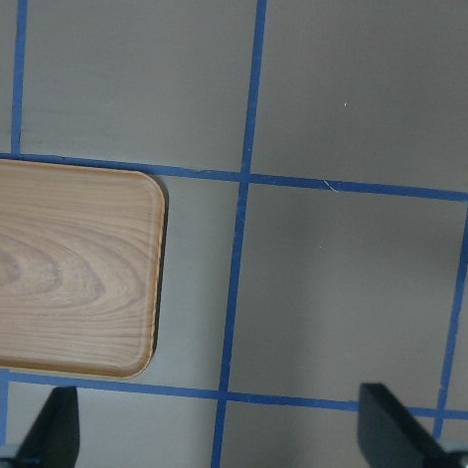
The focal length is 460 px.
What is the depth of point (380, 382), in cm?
50.8
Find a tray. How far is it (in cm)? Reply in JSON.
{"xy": [10, 263], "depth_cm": 49.7}
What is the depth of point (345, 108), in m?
0.48
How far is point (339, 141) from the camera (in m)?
0.48
